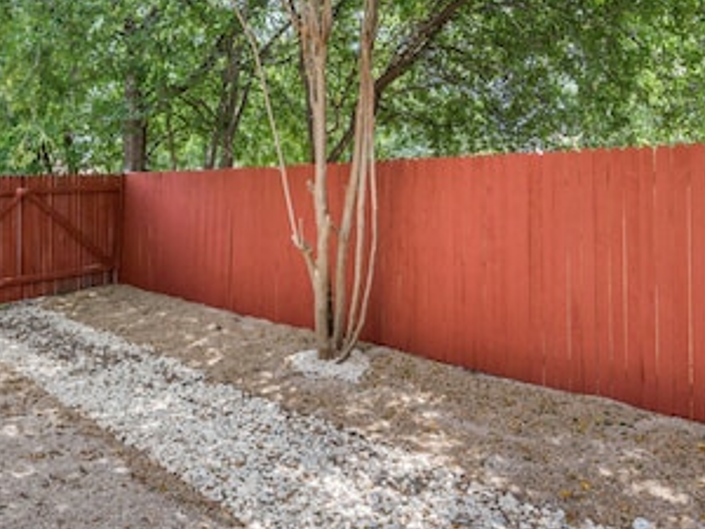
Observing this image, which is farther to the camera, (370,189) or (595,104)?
(595,104)

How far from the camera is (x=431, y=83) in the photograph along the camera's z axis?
9562 mm

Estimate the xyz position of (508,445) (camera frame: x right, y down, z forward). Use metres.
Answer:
(0.75, 0.90, 4.04)

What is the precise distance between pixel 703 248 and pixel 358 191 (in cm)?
216

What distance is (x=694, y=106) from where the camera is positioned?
27.6 ft

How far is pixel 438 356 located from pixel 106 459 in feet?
8.97

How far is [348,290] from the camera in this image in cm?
596

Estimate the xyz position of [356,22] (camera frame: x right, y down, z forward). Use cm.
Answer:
(2, -274, 822)

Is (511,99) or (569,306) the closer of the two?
(569,306)

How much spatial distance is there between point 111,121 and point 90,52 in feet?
6.56

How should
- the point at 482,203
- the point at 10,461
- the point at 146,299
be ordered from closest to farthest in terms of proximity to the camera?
the point at 10,461
the point at 482,203
the point at 146,299

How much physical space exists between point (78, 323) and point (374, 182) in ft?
11.2

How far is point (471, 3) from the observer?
7534mm

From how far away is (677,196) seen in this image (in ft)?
14.4

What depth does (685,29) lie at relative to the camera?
7.04 m

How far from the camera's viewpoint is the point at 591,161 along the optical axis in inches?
188

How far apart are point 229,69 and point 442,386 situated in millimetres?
5819

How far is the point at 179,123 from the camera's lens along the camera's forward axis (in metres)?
11.9

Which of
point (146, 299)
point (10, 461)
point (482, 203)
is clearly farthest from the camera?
point (146, 299)

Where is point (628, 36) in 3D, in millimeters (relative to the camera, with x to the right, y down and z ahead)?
(2557, -2201, 7481)

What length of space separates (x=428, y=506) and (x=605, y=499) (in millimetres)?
739

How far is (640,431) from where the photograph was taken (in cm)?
426

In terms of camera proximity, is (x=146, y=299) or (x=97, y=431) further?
(x=146, y=299)
